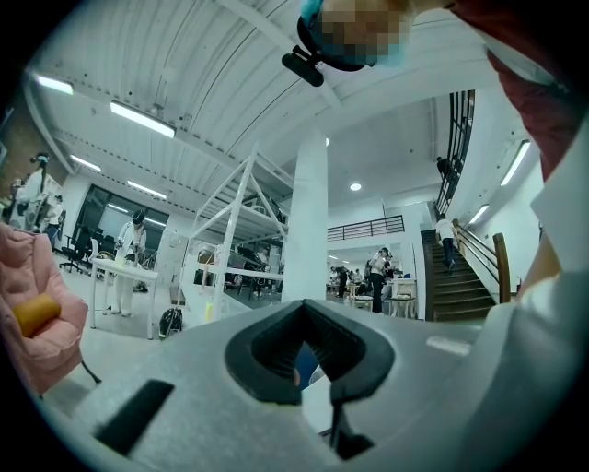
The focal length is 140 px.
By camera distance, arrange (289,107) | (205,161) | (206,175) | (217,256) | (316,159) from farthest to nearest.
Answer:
1. (206,175)
2. (205,161)
3. (289,107)
4. (316,159)
5. (217,256)

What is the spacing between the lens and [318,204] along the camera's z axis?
110.2 centimetres

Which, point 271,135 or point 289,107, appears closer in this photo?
point 289,107

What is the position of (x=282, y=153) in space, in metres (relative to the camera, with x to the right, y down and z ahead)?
(-0.248, -1.299, 2.059)

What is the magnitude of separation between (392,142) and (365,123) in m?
0.634

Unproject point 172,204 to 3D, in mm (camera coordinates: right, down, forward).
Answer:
(-4391, -1026, 3810)

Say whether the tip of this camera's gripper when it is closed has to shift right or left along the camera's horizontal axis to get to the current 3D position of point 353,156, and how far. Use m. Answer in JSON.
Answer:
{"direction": "right", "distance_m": 0.977}

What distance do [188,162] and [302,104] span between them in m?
2.572

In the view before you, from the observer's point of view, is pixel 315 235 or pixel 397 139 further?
pixel 397 139

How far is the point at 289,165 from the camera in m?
2.421

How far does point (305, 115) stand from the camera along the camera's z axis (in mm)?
1437

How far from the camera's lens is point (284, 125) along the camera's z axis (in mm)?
1630

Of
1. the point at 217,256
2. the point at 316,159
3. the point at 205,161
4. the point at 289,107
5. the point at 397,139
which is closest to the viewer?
the point at 217,256

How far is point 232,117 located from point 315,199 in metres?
1.813

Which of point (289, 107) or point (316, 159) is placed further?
point (289, 107)

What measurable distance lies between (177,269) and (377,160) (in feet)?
20.639

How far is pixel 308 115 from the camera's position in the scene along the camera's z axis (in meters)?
1.410

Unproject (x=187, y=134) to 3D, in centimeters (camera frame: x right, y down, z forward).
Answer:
(-180.6, -161.9, 160.0)

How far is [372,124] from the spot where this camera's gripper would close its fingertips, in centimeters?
237.7

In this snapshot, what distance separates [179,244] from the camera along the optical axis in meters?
3.877

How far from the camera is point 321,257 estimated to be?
101.6 centimetres

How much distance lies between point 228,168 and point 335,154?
194.0 cm

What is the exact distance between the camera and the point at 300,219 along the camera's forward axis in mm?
1012

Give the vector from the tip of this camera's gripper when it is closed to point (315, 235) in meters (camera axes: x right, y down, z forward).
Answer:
(0.117, -0.039, 0.908)

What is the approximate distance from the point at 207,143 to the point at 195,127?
0.367m

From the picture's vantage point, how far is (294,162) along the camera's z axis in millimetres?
2350

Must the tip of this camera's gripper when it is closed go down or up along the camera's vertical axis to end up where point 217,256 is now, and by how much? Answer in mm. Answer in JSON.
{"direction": "down", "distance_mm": 128}
